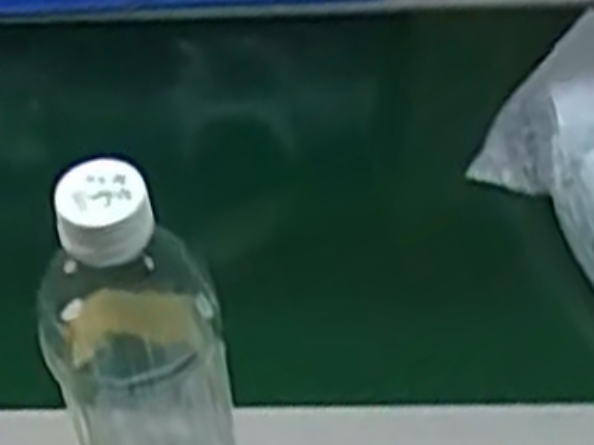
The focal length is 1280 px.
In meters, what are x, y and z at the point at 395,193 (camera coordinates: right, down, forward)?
(0.073, -0.021, 0.954)

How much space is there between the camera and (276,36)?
846 millimetres

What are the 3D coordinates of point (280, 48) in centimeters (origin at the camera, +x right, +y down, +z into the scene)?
(-1.1, -11.7, 85.5)

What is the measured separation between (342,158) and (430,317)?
5.62 inches

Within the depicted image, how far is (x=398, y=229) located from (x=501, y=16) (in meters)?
0.194

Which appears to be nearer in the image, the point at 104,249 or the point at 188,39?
the point at 104,249

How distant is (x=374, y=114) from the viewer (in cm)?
91.5

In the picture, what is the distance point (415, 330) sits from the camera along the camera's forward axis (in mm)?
986

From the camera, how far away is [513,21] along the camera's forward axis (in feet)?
2.789

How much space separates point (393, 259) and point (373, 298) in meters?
0.036

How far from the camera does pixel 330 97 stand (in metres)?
0.901

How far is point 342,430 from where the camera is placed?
0.614 meters

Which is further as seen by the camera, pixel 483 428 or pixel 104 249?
pixel 483 428

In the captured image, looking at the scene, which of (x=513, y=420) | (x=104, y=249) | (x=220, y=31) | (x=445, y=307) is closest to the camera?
(x=104, y=249)

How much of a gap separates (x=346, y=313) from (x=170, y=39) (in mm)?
268

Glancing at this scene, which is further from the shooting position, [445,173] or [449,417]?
[445,173]

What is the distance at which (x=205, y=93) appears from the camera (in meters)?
0.907

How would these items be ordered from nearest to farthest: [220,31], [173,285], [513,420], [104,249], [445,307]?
[104,249] < [173,285] < [513,420] < [220,31] < [445,307]

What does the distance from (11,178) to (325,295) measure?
0.298m

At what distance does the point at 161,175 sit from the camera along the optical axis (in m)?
0.989

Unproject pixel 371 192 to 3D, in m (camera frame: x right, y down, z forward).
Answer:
(0.056, -0.023, 0.961)

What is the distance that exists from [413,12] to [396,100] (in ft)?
0.290

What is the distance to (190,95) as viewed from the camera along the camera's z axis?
0.910 metres
